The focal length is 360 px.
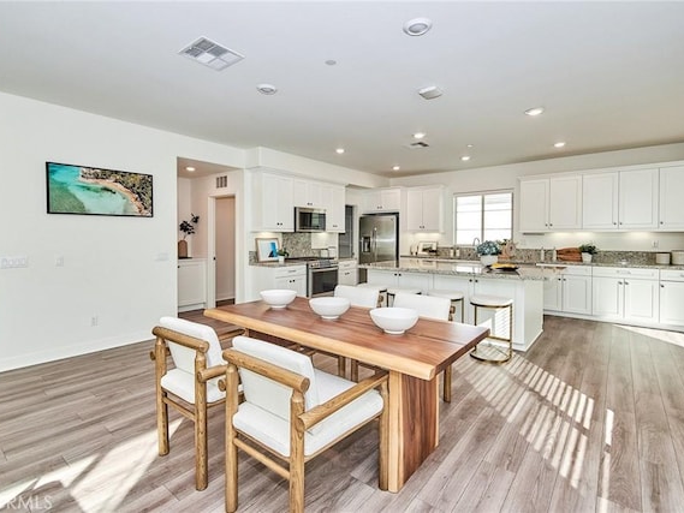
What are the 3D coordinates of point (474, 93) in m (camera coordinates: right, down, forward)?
(1.25, -1.55, 3.50)

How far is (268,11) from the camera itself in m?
2.21

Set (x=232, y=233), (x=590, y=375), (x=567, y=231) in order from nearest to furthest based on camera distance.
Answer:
(x=590, y=375)
(x=567, y=231)
(x=232, y=233)

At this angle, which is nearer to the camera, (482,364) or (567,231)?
(482,364)

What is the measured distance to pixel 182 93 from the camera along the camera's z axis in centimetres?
343

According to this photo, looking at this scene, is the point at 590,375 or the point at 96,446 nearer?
the point at 96,446

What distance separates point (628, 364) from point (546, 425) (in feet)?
6.39

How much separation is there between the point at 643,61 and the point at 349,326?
122 inches

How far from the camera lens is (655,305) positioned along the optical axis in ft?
17.2

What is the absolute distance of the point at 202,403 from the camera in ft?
6.14

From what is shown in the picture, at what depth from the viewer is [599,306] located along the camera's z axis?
568cm

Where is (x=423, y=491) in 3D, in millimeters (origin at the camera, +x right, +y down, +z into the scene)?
(428, 1243, 1934)

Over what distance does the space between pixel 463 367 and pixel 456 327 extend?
66.5 inches

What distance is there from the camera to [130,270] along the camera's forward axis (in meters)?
4.44

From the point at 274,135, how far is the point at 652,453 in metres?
4.74

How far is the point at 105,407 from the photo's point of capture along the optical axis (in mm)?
2798

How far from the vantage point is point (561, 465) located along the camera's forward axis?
215 centimetres

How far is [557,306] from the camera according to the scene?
19.9 feet

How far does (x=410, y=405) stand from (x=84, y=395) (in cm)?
274

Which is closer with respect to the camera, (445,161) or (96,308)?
(96,308)

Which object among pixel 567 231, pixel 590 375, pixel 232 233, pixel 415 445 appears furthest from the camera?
pixel 232 233

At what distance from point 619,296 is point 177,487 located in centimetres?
618

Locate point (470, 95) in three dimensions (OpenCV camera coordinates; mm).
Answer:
(1238, -1558, 3557)
